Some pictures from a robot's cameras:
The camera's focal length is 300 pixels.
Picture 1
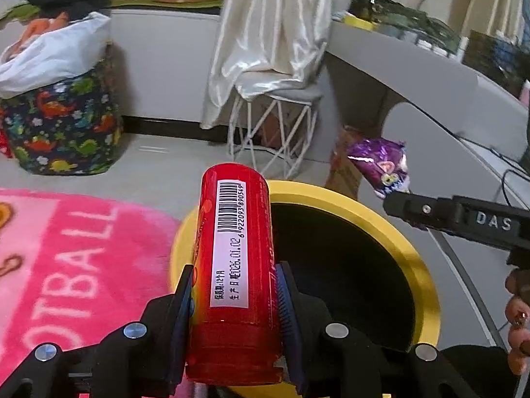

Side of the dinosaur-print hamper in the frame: left.
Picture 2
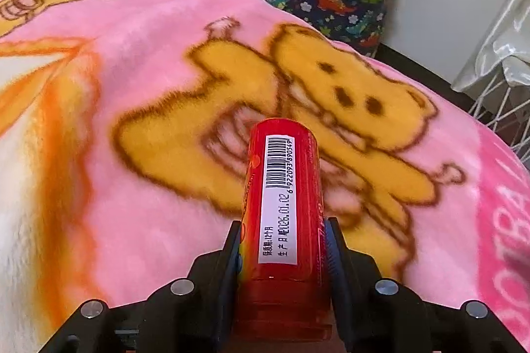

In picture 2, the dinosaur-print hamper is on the right.
